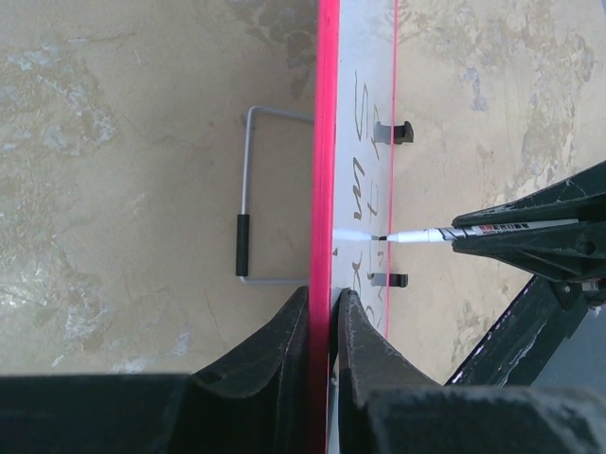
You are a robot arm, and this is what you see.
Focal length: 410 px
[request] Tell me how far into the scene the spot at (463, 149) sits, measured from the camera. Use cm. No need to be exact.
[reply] 48 cm
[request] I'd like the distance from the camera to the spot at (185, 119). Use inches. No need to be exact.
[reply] 13 in
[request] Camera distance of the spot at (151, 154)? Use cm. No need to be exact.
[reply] 33 cm
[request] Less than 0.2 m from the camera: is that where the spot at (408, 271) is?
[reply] nope
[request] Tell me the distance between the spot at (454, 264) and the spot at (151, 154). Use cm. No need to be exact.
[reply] 34 cm
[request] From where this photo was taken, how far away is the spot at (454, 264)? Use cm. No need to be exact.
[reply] 47 cm
